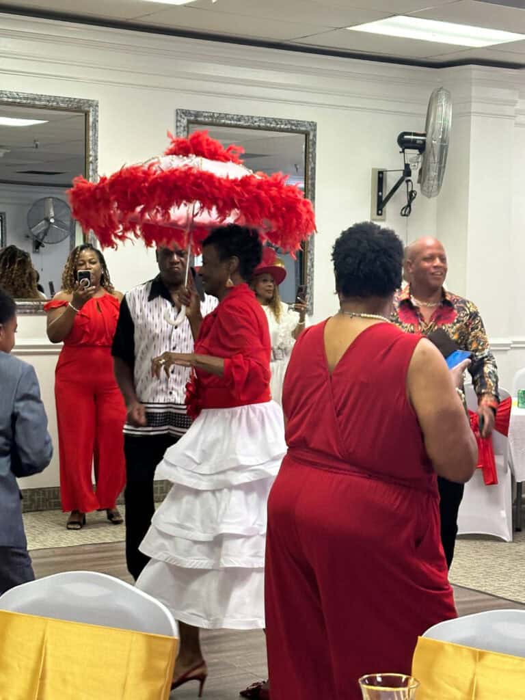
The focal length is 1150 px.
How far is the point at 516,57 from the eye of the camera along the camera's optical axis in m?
8.38

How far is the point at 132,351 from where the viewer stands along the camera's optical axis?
4.50 m

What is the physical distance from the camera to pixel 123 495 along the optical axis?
7758 mm

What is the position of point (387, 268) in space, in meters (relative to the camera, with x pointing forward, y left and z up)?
(2.75, -0.30, 0.19)

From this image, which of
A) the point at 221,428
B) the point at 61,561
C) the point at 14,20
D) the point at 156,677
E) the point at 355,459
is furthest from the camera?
the point at 14,20

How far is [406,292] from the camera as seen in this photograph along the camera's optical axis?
452 cm

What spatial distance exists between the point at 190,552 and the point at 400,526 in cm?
130

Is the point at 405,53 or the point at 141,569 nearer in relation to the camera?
the point at 141,569

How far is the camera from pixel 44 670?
207cm

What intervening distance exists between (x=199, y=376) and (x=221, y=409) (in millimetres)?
135

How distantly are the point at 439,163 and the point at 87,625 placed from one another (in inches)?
234

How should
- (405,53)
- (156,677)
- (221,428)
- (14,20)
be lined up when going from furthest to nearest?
1. (405,53)
2. (14,20)
3. (221,428)
4. (156,677)

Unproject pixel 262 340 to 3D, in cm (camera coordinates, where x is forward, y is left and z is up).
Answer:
(384, 0, 3)

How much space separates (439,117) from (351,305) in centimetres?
500

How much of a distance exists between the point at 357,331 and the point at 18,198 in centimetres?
484

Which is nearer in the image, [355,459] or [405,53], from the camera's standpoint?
[355,459]

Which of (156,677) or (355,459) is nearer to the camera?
(156,677)

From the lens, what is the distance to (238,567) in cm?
377

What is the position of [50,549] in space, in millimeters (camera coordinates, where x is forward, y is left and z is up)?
(6234, 1150, -1087)

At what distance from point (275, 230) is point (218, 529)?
1017mm

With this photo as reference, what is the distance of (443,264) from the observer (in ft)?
14.7

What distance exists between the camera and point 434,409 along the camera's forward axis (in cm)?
258

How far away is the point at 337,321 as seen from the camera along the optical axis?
279 centimetres
